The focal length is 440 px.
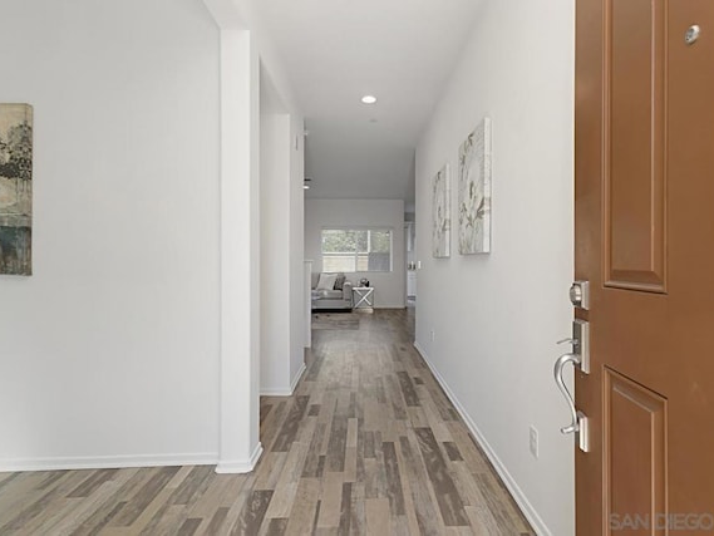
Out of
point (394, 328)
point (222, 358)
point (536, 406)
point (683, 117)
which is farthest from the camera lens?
point (394, 328)

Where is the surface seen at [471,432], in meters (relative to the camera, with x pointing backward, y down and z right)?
(-2.84, 1.08, 0.75)

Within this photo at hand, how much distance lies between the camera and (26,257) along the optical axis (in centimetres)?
246

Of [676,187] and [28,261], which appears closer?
[676,187]

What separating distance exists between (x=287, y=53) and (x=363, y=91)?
0.95 m

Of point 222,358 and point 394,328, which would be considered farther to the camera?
point 394,328

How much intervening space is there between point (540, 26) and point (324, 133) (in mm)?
4045

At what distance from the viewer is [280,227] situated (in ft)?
12.5

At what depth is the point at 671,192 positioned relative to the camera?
26.5 inches

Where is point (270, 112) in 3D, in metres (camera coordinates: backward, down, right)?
(-3.77, -1.34, -0.74)

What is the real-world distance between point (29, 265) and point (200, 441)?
1363 mm

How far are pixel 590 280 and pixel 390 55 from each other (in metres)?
2.94

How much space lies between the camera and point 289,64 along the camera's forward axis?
354 centimetres

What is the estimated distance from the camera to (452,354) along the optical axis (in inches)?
139

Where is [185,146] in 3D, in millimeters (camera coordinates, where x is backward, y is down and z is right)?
(-2494, -690, -973)

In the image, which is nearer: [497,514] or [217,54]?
[497,514]

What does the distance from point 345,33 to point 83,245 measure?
216cm

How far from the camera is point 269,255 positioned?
3.79 m

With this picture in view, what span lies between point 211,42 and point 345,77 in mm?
1522

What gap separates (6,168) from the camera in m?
2.46

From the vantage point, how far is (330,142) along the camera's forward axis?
19.8ft

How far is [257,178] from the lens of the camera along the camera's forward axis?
2.66 m

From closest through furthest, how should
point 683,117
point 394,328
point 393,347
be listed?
point 683,117 < point 393,347 < point 394,328
